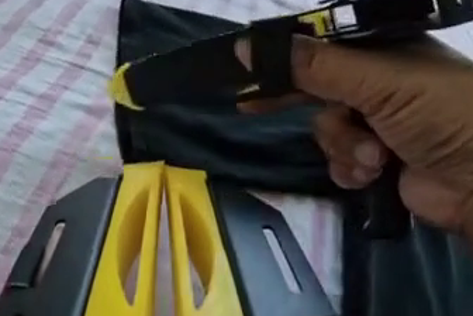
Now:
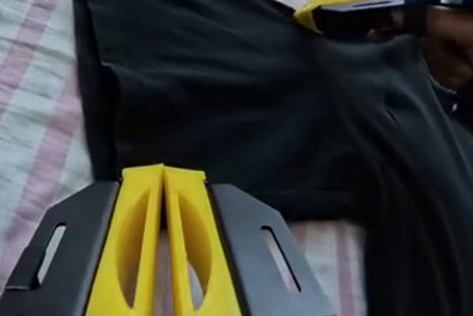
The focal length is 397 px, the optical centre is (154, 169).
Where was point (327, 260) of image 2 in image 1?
[299, 220]
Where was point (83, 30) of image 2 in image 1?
[119, 57]
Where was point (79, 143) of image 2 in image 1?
[105, 122]
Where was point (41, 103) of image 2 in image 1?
[83, 98]
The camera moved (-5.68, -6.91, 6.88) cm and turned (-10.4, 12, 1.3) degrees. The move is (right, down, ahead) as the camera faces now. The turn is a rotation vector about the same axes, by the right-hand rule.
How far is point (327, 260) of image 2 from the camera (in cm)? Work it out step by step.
Match in image 1: (299, 220)
Lens distortion: too large to triangulate
Depth: about 21.6 cm
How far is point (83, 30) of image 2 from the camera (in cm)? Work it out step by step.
Match in image 1: (119, 57)
Lens distortion: too large to triangulate
Depth: about 23.0 cm
